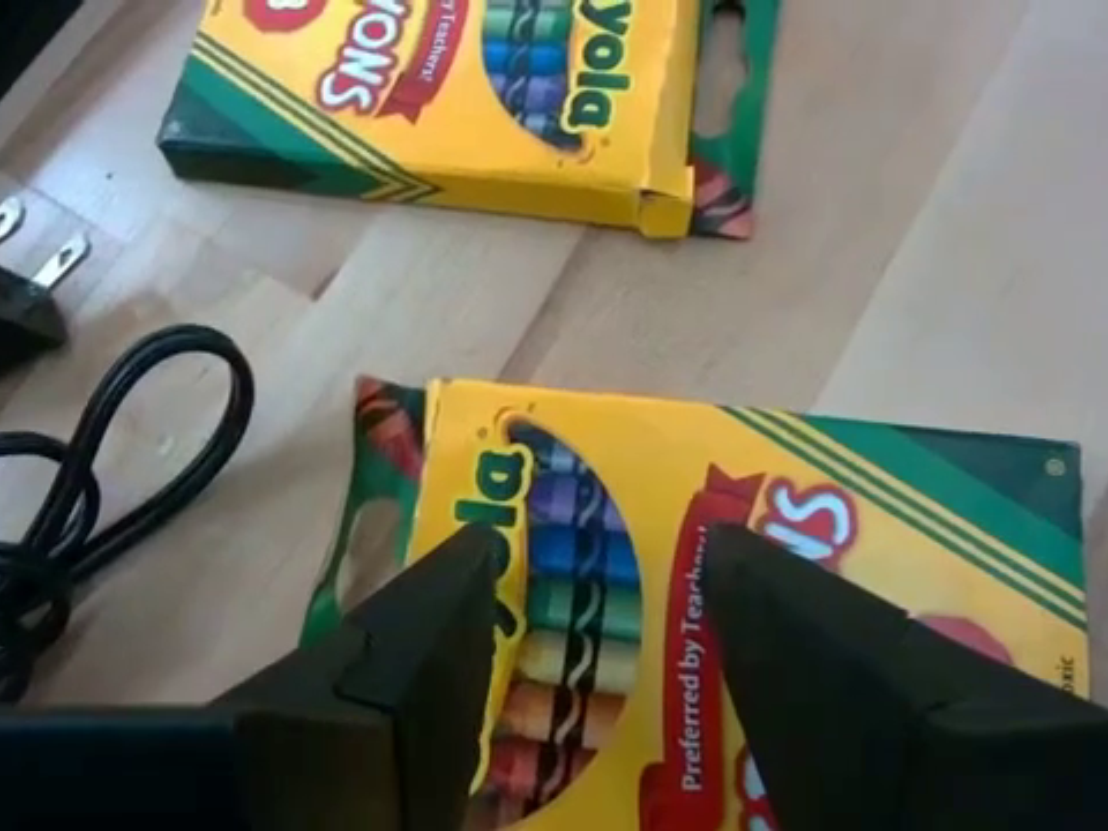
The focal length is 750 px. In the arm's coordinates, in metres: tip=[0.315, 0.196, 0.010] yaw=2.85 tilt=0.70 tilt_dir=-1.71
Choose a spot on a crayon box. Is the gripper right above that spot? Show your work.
Crayon box: at (806, 513)
Going straight down, the gripper lands at: (604, 553)
Gap right in the picture ≈ 0.030 m
Gap up in the picture ≈ 0.005 m
Picture right, in the arm's axes = (cos(yaw), sin(yaw)) = (cos(2.85), sin(2.85)) = (-0.958, 0.287)
Picture up, in the arm's axes = (-sin(yaw), cos(yaw)) = (-0.287, -0.958)
Move = gap right × picture right + gap up × picture up = 0.030 × (-0.958, 0.287) + 0.005 × (-0.287, -0.958) = (-0.030, 0.004) m
New position = tip + move = (0.315, 0.196) + (-0.030, 0.004) = (0.285, 0.200) m
Distance to move = √((-0.030)² + 0.004²) = 0.030 m
Lined up (within 0.02 m)? 0.030 ≥ 0.02, so no
